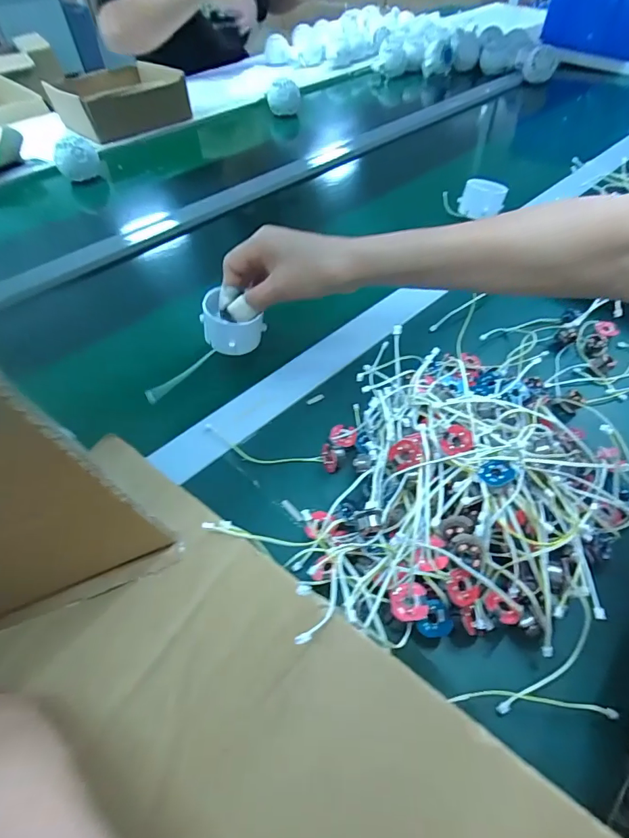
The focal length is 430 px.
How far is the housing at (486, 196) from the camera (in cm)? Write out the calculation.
Opposite edges: (458, 199), (505, 199)
Physical size ≈ 6.0 cm
Apparent size = 505 - 458 = 47 px
Distance from the camera = focal length * physical size / apparent size = 430 * 6.0 / 47 = 54.9 cm
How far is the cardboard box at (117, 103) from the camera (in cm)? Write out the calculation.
Opposite edges: (53, 110), (186, 80)
Physical size ≈ 26.3 cm
Apparent size = sqrt((186 - 53)^2 + (110 - 80)^2) = 136 px
Distance from the camera = focal length * physical size / apparent size = 430 * 26.3 / 136 = 83.2 cm
